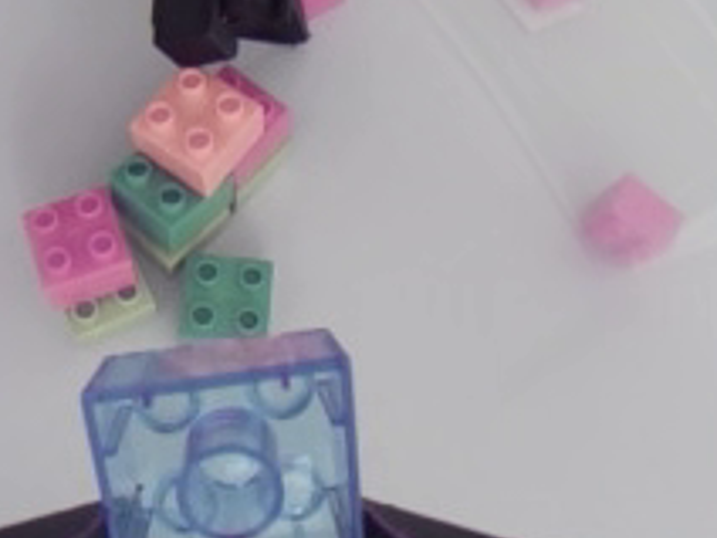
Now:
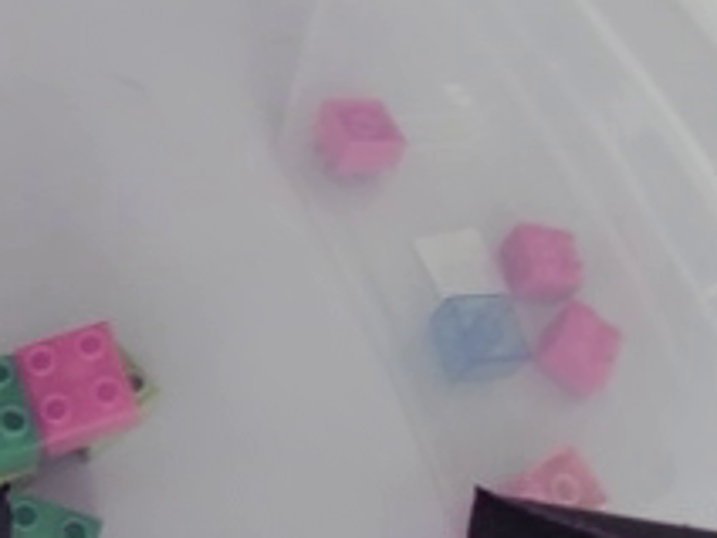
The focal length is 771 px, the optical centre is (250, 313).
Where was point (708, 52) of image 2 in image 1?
out of view
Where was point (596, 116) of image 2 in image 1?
out of view
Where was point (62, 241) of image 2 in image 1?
hidden
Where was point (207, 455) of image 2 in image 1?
[345, 192]
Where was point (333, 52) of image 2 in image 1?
out of view
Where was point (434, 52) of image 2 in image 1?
out of view
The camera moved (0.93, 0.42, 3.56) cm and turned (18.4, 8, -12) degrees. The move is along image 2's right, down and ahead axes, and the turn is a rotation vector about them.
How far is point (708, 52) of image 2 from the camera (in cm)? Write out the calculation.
Match in image 1: out of view, so can't triangulate
Estimated depth ≈ 28.4 cm
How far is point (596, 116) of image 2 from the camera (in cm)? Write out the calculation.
Match in image 1: out of view, so can't triangulate
Estimated depth ≈ 16.1 cm
